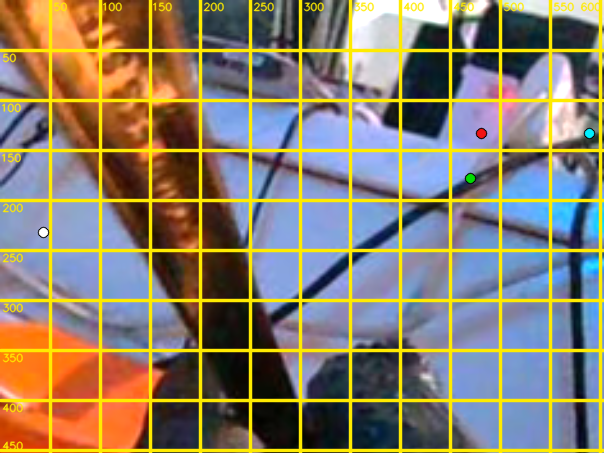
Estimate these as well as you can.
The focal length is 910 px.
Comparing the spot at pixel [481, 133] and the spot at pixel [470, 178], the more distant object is the spot at pixel [481, 133].
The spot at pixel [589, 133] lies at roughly 54.8 centimetres from the camera.
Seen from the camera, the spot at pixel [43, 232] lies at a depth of 64.9 centimetres.
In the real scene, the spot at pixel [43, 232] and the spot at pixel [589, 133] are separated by 37.5 centimetres, point to point.
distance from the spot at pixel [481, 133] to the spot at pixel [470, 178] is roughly 10.2 centimetres
